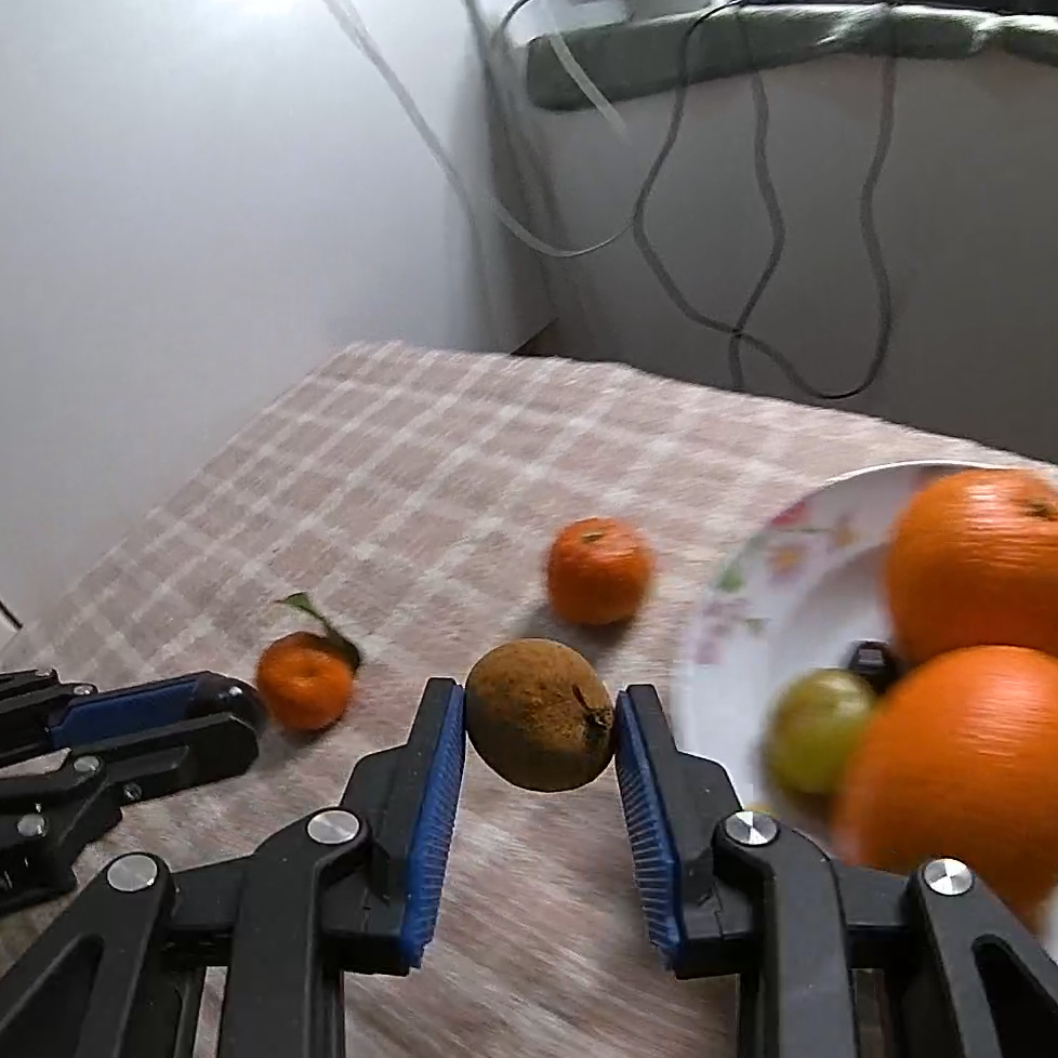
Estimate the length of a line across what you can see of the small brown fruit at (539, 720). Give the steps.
True size ≈ 2.9 cm
Edges: (539, 639), (539, 791)
Size in the image = 791 - 639 = 152 px
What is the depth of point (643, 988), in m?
0.143
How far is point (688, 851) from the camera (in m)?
0.074
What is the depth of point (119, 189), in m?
0.344
